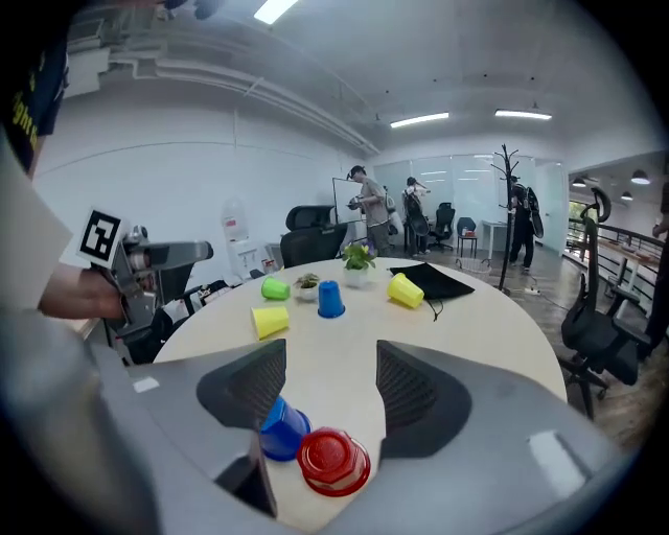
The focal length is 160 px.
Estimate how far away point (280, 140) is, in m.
2.113
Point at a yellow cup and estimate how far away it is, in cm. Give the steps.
Position in the image: (402, 291)
Edge pixels: (390, 280), (418, 304)
Size in pixels = √((418 − 390)² + (304 − 280)²) = 37 px
Actual size ≈ 9.1 cm
Depth = focal length × actual size ÷ size in pixels = 160 × 9.1 ÷ 37 = 39.4 cm
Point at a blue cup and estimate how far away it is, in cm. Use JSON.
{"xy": [330, 307], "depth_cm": 37.3}
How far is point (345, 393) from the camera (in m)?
0.192
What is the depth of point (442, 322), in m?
0.297
